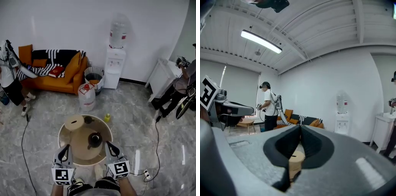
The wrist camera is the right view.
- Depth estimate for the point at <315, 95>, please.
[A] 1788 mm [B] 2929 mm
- [A] 1788 mm
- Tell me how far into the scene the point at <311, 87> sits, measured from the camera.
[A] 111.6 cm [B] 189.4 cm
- [B] 189.4 cm
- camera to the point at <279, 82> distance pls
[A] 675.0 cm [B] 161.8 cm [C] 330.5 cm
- [C] 330.5 cm
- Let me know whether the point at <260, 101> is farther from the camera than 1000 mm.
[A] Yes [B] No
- [A] Yes
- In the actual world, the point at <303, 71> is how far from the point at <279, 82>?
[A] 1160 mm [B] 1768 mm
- [B] 1768 mm
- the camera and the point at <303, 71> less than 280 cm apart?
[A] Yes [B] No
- [A] Yes
